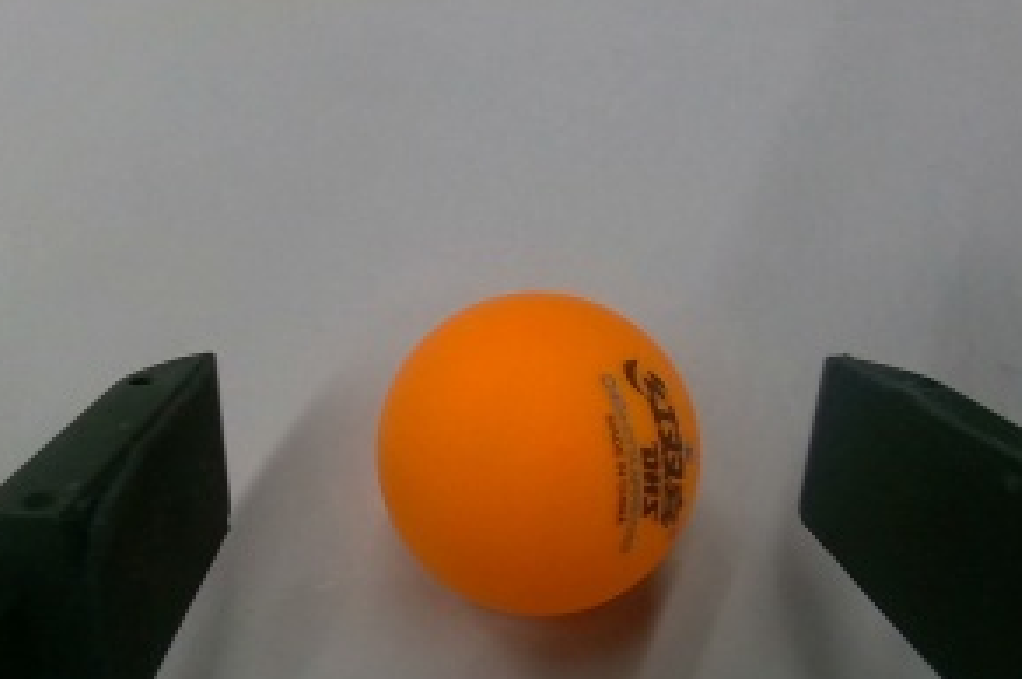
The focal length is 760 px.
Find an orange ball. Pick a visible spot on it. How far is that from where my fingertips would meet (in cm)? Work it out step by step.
Where the fingertips would meet: pixel (506, 432), depth ≈ 11.2 cm
Orange ball: pixel (537, 453), depth ≈ 7.9 cm
Ahead = object depth − fingertip depth = 7.9 − 11.2 = -3.3 cm
Right of the fingertips ≈ 0.0 cm
Down from the fingertips ≈ 0.0 cm
Distance = √(ahead² + right² + down²) = √((-3.3)² + 0.0² + 0.0²) = 3.3 cm
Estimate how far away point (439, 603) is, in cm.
10.5
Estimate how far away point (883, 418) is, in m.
0.081
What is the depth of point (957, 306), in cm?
13.9
